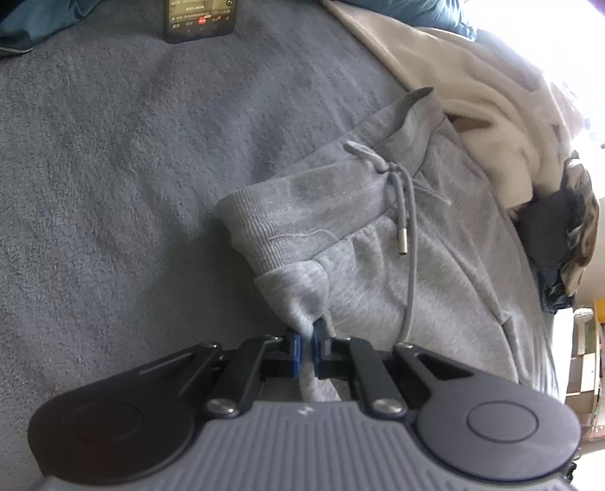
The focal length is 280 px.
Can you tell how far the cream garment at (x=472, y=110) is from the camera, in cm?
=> About 31.3 centimeters
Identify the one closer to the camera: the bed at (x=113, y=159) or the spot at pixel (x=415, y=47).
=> The bed at (x=113, y=159)
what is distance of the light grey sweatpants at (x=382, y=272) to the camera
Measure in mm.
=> About 184 millimeters
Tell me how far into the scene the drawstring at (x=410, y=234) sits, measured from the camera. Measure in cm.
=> About 20.3 centimeters
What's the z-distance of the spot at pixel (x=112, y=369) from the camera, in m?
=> About 0.112 meters
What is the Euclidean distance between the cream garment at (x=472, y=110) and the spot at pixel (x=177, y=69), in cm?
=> About 38.0 centimeters
